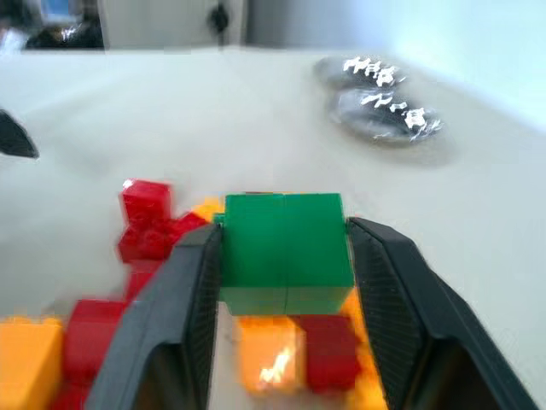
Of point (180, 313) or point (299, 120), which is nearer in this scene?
point (180, 313)

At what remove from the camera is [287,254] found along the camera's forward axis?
0.098 meters

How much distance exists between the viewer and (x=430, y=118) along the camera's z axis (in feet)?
1.495

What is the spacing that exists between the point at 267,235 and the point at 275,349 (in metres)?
0.093

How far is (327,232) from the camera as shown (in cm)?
10.1

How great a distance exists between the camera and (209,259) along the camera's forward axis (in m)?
0.078

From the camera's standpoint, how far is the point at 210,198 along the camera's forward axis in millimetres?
305

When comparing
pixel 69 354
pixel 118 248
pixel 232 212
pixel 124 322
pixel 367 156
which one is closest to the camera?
pixel 124 322

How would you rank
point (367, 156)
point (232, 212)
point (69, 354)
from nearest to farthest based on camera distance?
1. point (232, 212)
2. point (69, 354)
3. point (367, 156)

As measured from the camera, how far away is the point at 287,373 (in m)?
0.165

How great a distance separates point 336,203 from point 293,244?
0.78 inches

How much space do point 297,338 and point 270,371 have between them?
0.81 inches

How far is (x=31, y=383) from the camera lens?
0.130 meters

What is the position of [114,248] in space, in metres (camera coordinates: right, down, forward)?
(-0.114, 0.033, 0.248)

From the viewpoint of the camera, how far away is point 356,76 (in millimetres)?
572

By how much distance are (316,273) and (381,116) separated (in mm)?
421

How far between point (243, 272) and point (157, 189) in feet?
0.512

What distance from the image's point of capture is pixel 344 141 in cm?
41.8

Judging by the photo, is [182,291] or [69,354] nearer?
[182,291]

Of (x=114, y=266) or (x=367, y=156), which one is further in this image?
(x=367, y=156)

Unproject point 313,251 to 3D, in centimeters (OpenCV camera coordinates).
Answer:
(1.3, 1.4, 9.8)

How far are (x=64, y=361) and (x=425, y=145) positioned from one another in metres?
0.431

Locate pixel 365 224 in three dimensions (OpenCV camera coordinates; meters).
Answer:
(0.026, 0.005, 0.092)
